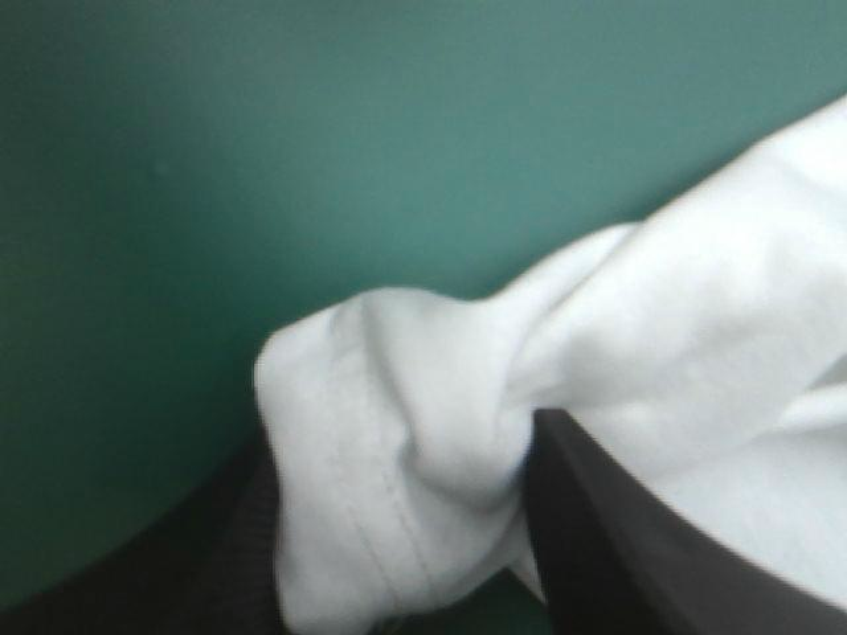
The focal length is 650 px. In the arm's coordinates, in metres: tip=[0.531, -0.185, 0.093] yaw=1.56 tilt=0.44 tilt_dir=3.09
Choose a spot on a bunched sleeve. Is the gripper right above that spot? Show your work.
Bunched sleeve: at (412, 449)
Spot straight below the gripper: (426, 456)
Offset right in the image ≈ -0.003 m
Offset up in the image ≈ 0.003 m
Image right, in the arm's axes = (cos(yaw), sin(yaw)) = (cos(1.56), sin(1.56)) = (0.011, 1.000)
Image up, in the arm's axes = (-sin(yaw), cos(yaw)) = (-1.000, 0.011)
Move = offset right · image right + offset up · image up = -0.003 · (0.011, 1.000) + 0.003 · (-1.000, 0.011) = (-0.003, -0.003) m
New position = tip + move = (0.531, -0.185) + (-0.003, -0.003) = (0.528, -0.188) m
Length of the move = √((-0.003)² + (-0.003)²) = 0.004 m
Lined up (within 0.02 m)? 0.004 < 0.02, so yes
